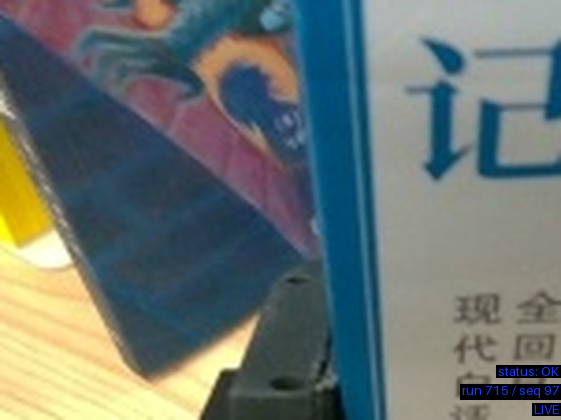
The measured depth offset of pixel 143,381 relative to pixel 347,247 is 18.2 cm.
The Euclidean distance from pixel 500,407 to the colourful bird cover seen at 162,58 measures 16.7 cm.
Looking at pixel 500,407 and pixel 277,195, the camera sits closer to pixel 500,407.
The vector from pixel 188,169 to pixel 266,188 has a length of 2.6 cm.
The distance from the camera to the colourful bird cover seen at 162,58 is 21.9 cm.
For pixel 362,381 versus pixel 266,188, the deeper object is pixel 266,188.
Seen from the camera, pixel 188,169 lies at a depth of 23.0 cm.
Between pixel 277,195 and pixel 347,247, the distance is 18.8 cm.
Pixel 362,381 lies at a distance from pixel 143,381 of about 18.3 cm.
